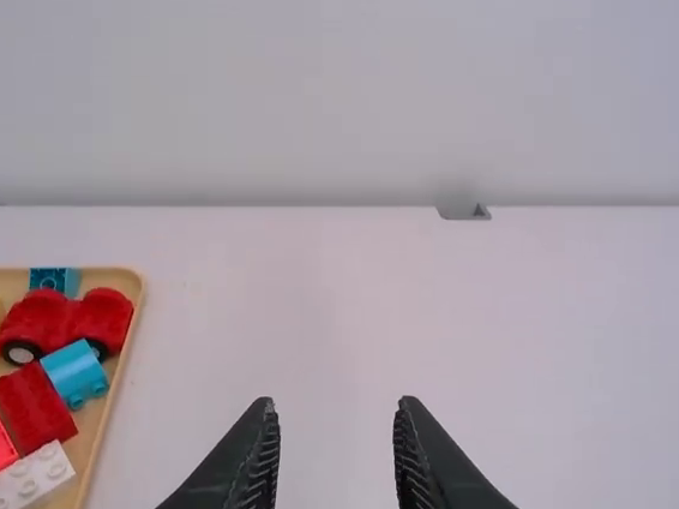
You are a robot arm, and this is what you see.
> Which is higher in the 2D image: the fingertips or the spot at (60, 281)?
The spot at (60, 281) is higher in the 2D image.
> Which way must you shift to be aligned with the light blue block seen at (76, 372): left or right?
To grasp the light blue block seen at (76, 372), the jaws have to slide left.
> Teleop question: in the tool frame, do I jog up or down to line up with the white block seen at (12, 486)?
In the gripper frame, pointing straight at the white block seen at (12, 486) requires the gripper to move down.
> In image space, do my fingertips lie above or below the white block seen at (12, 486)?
In the frame, the fingertips are above the white block seen at (12, 486).
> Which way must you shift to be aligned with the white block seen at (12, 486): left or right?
To grasp the white block seen at (12, 486), the jaws have to slide left.
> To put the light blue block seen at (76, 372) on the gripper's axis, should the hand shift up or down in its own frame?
For pointing at the light blue block seen at (76, 372), the required vertical shift in gripper coordinates is down.
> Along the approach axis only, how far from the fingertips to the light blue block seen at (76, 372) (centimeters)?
Moving straight along its axis, the tool tip reaches the level of the light blue block seen at (76, 372) after 18.9 centimeters.
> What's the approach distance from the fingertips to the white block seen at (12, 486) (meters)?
To be level with the white block seen at (12, 486), the gripper must still advance 0.121 meters.
